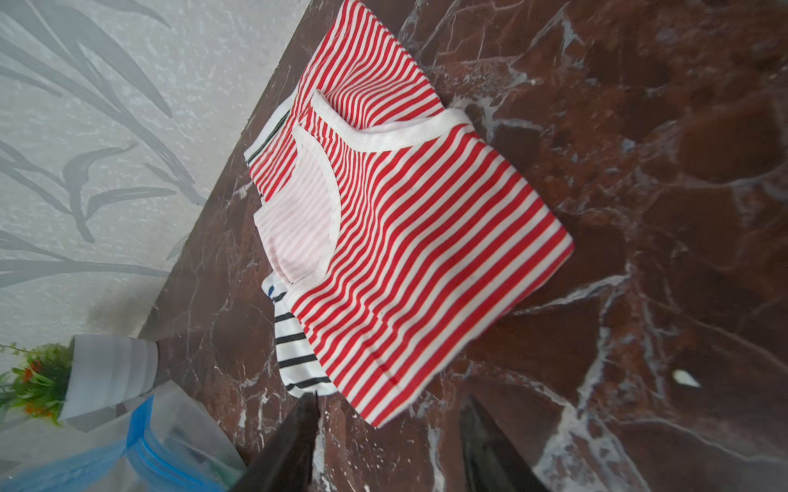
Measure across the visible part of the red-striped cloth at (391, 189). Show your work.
Physical span ~ 18.7 cm
Opposite edges: (288, 283), (468, 120)
Apparent span = sqrt((468 - 288)**2 + (283 - 120)**2) = 243 px
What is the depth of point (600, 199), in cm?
15.3
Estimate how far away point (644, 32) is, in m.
0.153
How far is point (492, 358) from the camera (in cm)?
17.3
